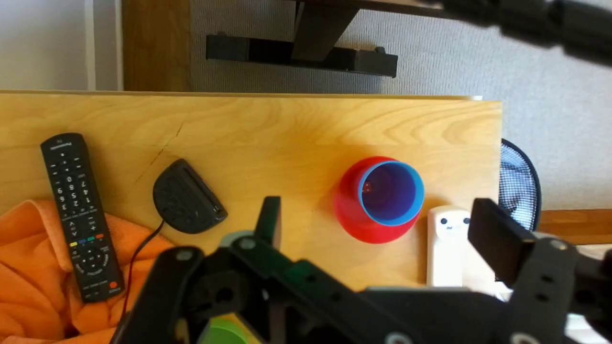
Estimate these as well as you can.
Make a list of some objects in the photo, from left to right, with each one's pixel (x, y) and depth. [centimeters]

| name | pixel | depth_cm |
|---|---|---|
| orange towel | [40, 302] | 41.5 |
| black remote control | [99, 275] | 43.0 |
| black plastic device | [182, 198] | 44.4 |
| red cup | [365, 220] | 44.7 |
| blue cup | [391, 193] | 47.8 |
| white rectangular object | [448, 225] | 48.8 |
| black mesh basket | [519, 194] | 90.3 |

